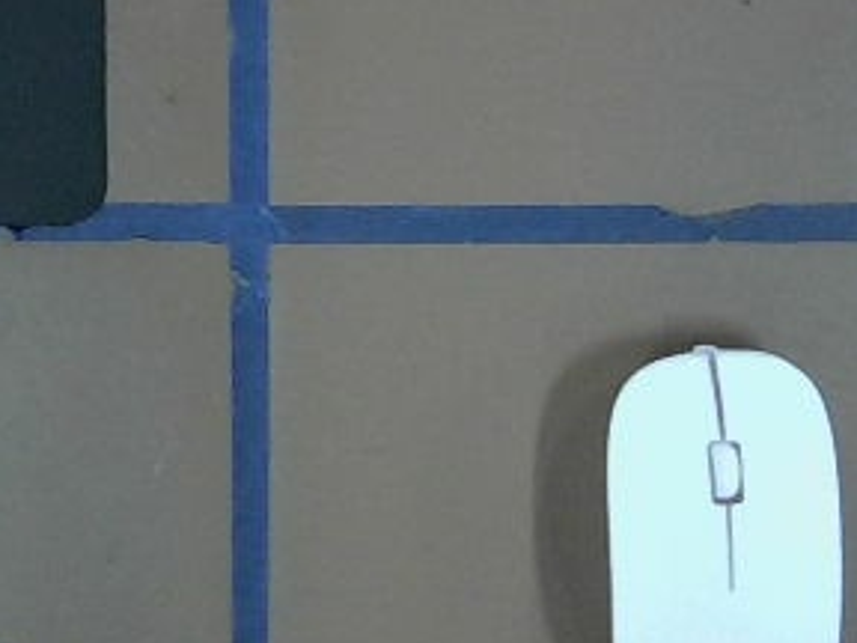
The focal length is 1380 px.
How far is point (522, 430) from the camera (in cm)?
36.0
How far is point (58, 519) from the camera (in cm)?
36.5
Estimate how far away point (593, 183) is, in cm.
34.6
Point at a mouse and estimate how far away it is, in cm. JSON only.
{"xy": [721, 448], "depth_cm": 33.9}
